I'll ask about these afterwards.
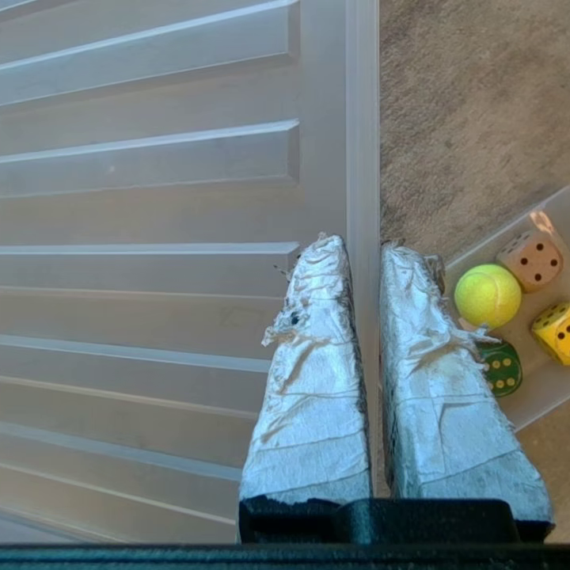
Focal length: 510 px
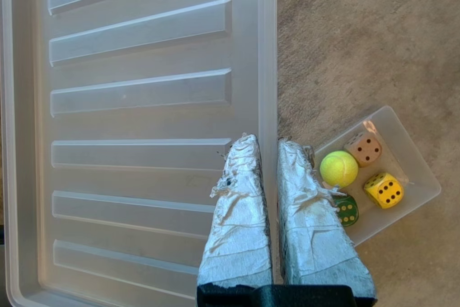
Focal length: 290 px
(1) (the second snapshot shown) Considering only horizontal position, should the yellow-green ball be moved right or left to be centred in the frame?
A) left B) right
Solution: A
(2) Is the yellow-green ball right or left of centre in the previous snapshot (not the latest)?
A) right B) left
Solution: A
